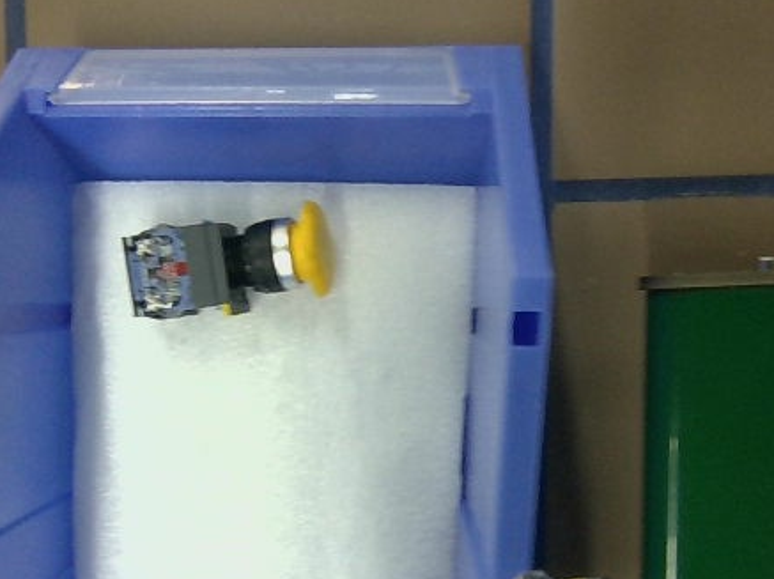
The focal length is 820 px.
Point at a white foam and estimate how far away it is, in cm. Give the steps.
Location: (268, 450)
Opposite edges: (77, 454), (459, 454)
Span in pixels = 459 − 77 = 382 px
True span ≈ 16.5 cm
Distance = focal length × true span ÷ span in pixels = 820 × 16.5 ÷ 382 = 35.4 cm
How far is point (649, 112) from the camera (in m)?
0.367
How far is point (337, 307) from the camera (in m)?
0.349
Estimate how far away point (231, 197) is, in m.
0.352
